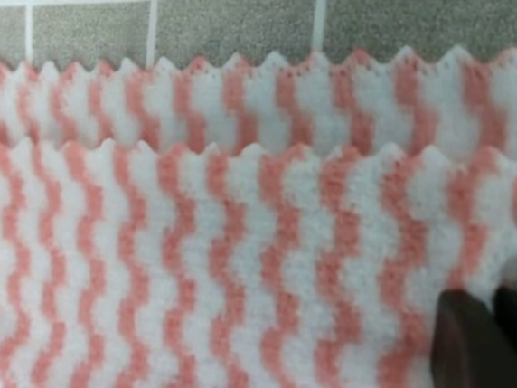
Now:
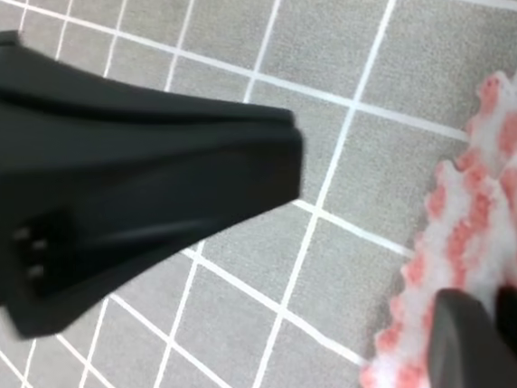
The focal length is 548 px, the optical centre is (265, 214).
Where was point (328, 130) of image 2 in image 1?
out of view
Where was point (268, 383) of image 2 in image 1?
out of view
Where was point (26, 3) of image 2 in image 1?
out of view
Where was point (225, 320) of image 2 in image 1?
out of view
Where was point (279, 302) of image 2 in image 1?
out of view
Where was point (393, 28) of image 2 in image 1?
out of view
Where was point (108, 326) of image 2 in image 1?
out of view
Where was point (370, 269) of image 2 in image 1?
out of view
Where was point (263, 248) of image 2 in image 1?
out of view
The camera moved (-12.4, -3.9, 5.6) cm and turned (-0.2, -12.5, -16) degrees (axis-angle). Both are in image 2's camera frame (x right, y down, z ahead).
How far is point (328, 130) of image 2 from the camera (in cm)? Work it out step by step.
In image 1: out of view, so can't triangulate
Estimated depth ≈ 19.2 cm
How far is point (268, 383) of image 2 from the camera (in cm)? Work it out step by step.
In image 1: out of view, so can't triangulate
Estimated depth ≈ 20.3 cm
